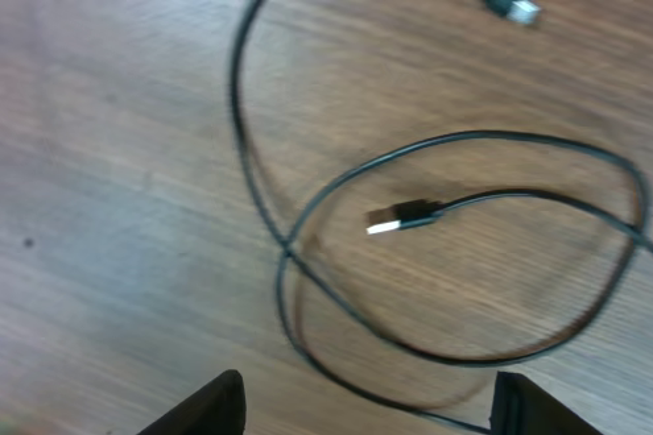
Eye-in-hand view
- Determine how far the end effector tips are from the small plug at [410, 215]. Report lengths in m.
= 0.117
